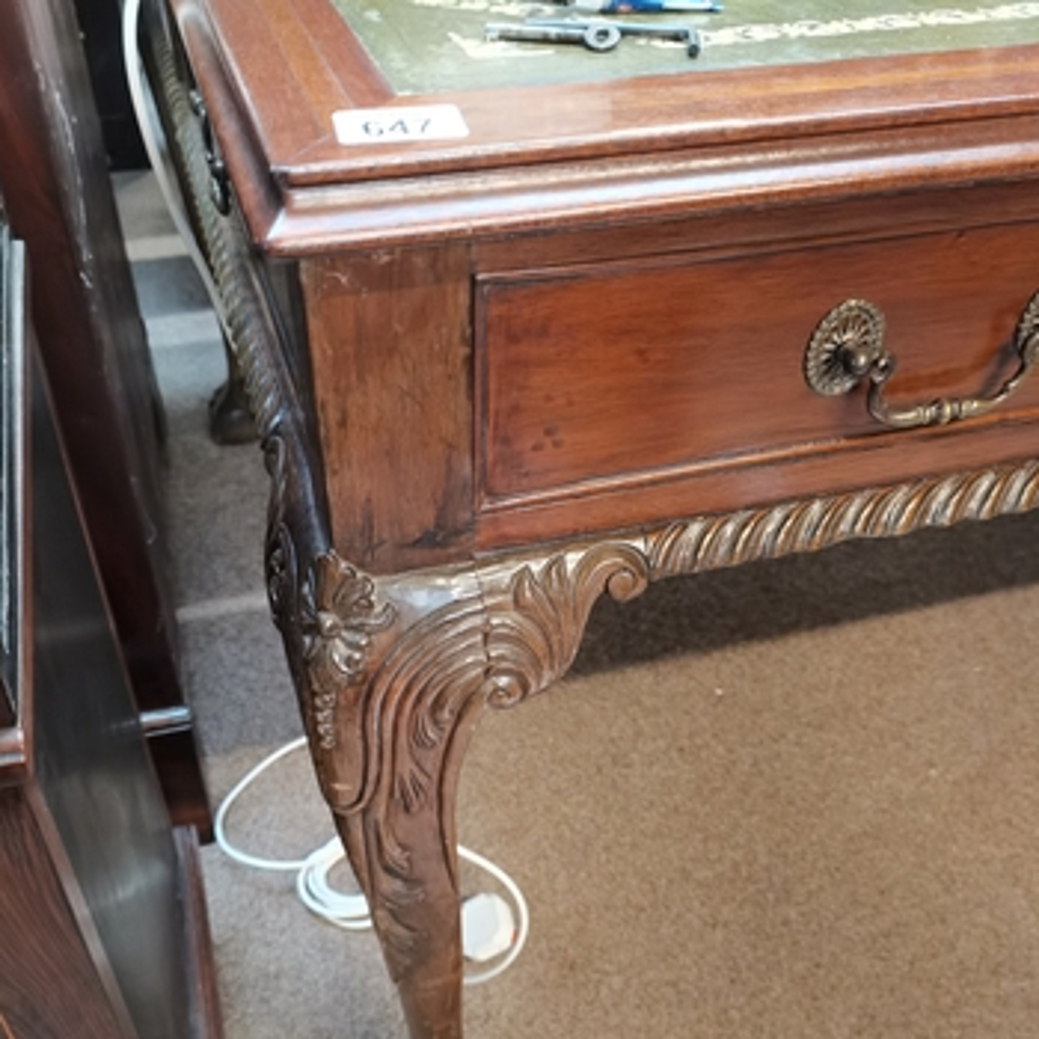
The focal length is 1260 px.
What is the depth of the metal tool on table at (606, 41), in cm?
55.8
